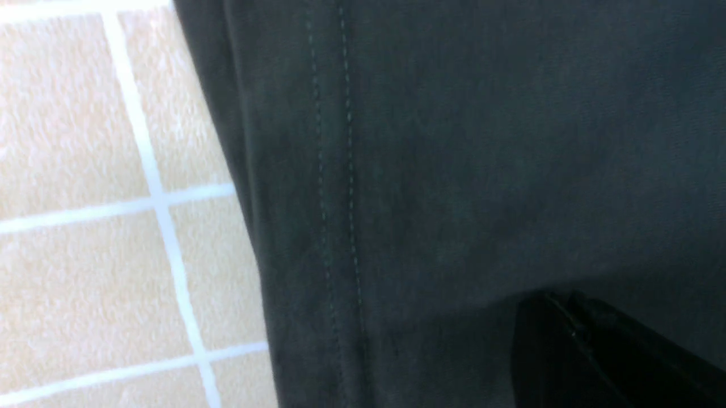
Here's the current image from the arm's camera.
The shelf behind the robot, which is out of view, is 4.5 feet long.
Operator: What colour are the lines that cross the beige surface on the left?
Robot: White
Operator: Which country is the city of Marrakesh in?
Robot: Morocco
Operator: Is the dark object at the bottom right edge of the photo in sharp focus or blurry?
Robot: The dark object at the bottom right edge is blurry.
Operator: Judging from the image, how far is the surface at <285, 265> from the stitched hem @ <334, 199>?
Robot: 0.7 inches
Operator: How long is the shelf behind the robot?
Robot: The shelf behind the robot is 4.5 feet long.
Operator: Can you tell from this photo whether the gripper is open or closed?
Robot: No, too little of the gripper can be clearly seen to tell whether it is open or closed.
Operator: How far is the surface at <439, 297> from the surface at <237, 249>?
Robot: 1.8 inches
Operator: What's the distance from my viewpoint to the surface at <270, 156>?
Robot: 4.1 inches
